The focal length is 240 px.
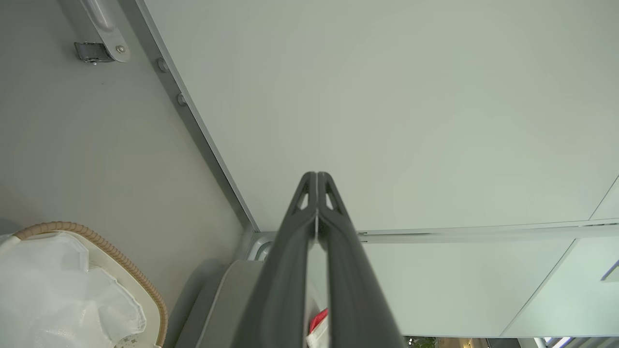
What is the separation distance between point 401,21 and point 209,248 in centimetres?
80.0

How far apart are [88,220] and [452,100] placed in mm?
783

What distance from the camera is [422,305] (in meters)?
1.137

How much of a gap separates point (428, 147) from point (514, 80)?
0.725 feet

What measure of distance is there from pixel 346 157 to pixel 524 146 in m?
0.438

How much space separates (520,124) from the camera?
53.3 cm

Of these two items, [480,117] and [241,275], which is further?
[241,275]

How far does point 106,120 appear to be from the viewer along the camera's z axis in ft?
1.537

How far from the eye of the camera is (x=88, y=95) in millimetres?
437

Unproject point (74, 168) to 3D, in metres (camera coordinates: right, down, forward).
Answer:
(-0.429, 0.007, 0.407)

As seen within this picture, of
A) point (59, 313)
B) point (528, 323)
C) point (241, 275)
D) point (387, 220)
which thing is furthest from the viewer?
point (528, 323)

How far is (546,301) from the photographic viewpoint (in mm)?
970

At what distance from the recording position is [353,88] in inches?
21.31

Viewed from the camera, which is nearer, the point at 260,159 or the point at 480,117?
the point at 480,117

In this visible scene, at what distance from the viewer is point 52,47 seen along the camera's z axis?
379mm

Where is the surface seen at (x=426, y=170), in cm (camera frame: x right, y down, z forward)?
(32.4, 1.5, 65.7)

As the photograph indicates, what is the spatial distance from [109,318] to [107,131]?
1.154 ft

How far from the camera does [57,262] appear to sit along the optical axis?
302 mm

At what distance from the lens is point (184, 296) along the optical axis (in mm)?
632

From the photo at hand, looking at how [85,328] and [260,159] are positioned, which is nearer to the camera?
[85,328]

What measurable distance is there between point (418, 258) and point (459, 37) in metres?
0.781

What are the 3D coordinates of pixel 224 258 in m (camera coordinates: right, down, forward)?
(-0.306, 0.329, 0.826)

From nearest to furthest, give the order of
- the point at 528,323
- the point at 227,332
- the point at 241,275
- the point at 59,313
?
the point at 59,313 → the point at 227,332 → the point at 241,275 → the point at 528,323
